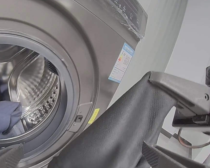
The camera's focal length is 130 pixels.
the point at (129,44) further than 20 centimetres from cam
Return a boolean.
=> True
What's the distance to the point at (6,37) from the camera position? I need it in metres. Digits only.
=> 0.147
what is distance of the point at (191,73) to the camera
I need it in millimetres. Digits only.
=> 2159
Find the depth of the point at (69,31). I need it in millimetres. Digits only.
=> 224
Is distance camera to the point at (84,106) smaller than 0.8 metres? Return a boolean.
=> True
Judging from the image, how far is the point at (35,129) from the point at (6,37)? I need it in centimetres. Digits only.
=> 29.6
